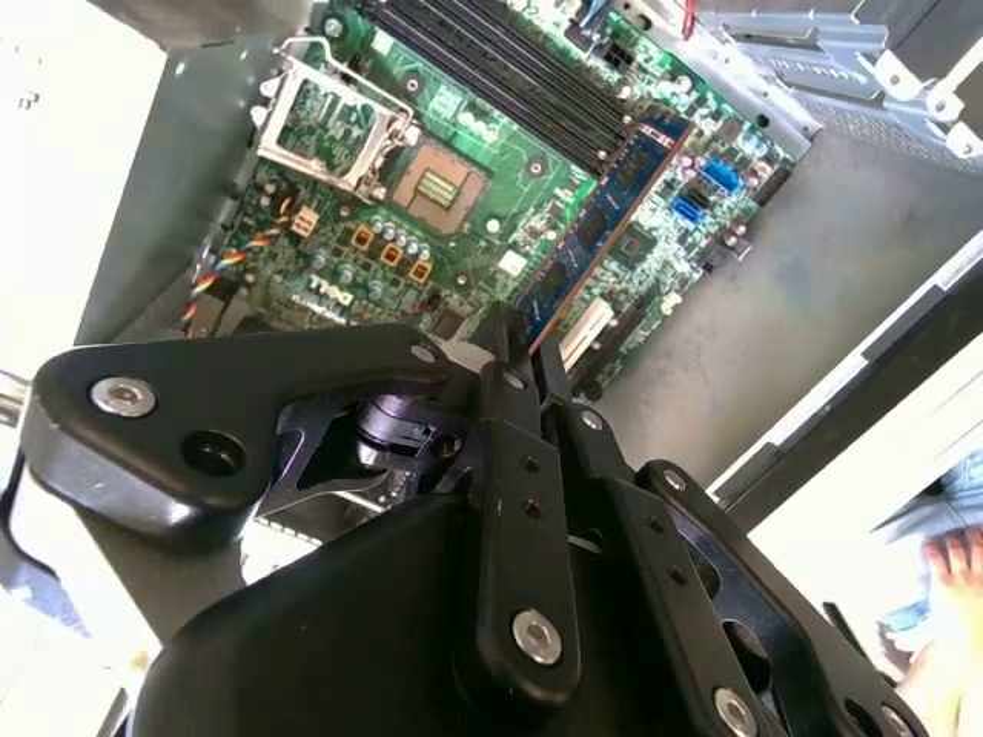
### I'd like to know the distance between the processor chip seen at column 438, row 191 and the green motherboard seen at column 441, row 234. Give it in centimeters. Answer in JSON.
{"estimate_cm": 2.3}

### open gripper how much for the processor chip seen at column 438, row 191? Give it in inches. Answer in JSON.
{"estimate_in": 1.6}

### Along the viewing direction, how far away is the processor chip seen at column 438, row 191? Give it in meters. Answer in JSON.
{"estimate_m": 0.327}

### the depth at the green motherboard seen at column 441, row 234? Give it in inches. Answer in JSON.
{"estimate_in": 13.3}

